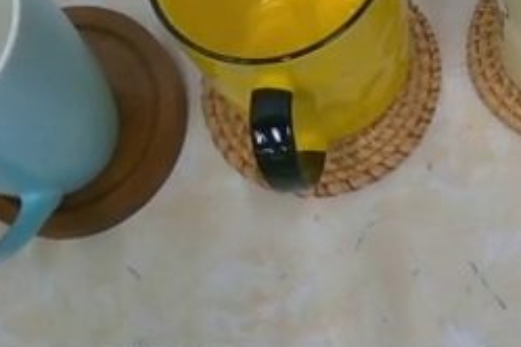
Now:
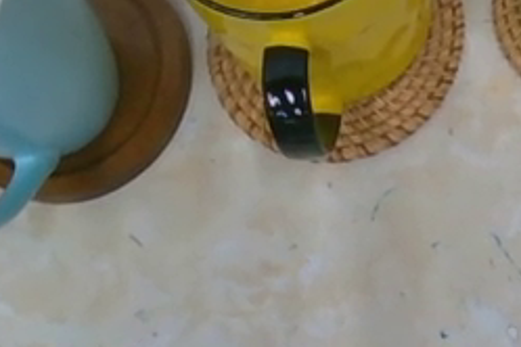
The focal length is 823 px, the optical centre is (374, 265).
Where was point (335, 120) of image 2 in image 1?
[320, 157]
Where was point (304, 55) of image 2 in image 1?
[288, 96]
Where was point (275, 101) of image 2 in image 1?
[261, 138]
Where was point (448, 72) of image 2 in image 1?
[426, 112]
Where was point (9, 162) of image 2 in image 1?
[16, 199]
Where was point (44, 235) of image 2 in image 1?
[48, 268]
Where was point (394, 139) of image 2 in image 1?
[376, 174]
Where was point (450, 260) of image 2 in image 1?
[430, 287]
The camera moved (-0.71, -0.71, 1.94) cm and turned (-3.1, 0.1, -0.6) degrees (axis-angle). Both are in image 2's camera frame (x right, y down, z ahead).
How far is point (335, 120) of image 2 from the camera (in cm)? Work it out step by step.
Same point in image 1: (320, 157)
Lens distortion: small
Without the rotation = (320, 157) rotated by (3.1, -0.1, 0.6) degrees = (319, 111)
Disparity in x = 319 - 335 = -16 px
Pixels from centre = 319 - 374 = -55 px
Depth = (focal length · move right - pixels from centre · move ahead) / disparity = (823 · (-0.71) - (-55) · 1.94) / (-16) = (-584.33 - (-106.7)) / (-16) = -477.63 / (-16) = 29.9 cm
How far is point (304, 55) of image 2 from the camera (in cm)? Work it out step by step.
Same point in image 1: (288, 96)
Lens distortion: small
Without the rotation = (288, 96) rotated by (3.1, -0.1, 0.6) degrees = (287, 48)
Disparity in x = 287 - 304 = -17 px
Pixels from centre = 287 - 374 = -87 px
Depth = (focal length · move right - pixels from centre · move ahead) / disparity = (823 · (-0.71) - (-87) · 1.94) / (-17) = (-584.33 - (-168.78)) / (-17) = -415.55 / (-17) = 24.4 cm
